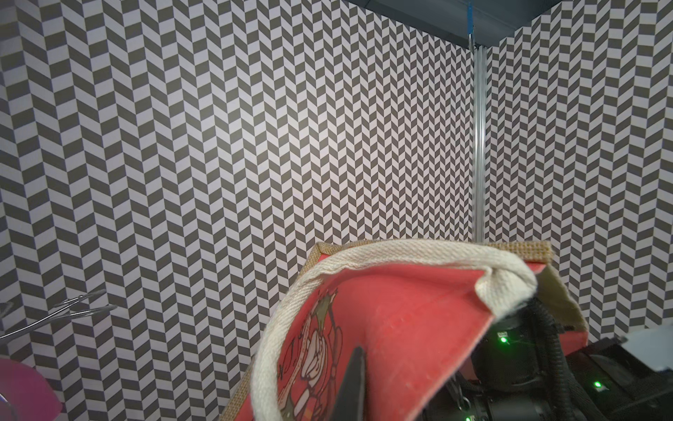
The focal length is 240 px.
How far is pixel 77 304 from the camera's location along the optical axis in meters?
0.415

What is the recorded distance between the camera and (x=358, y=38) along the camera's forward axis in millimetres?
606

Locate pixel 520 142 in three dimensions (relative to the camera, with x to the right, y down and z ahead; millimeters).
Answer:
(502, -233, 710)

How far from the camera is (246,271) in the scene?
0.539 metres

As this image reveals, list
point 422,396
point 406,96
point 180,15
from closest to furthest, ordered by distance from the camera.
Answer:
point 422,396
point 180,15
point 406,96

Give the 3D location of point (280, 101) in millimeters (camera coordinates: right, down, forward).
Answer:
(-169, -265, 541)

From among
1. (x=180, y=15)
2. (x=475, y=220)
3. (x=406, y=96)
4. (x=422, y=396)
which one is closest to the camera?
(x=422, y=396)

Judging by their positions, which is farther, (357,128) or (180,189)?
(357,128)

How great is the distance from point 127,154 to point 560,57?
1.019m

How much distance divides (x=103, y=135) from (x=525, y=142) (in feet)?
3.266

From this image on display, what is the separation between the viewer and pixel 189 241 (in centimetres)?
48.4

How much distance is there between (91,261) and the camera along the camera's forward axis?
418 millimetres

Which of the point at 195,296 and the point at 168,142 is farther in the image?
the point at 195,296

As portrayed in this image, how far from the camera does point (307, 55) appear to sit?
21.85 inches

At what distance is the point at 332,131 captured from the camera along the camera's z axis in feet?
1.976

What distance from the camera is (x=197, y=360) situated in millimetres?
502

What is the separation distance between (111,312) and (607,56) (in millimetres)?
1167

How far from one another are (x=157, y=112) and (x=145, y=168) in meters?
0.103

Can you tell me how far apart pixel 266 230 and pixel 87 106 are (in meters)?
0.356

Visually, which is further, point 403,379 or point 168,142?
point 168,142

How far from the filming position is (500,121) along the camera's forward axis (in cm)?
75.1

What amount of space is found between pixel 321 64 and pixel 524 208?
2.266 feet

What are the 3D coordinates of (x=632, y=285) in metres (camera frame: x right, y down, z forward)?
(0.638, 0.128, 0.536)
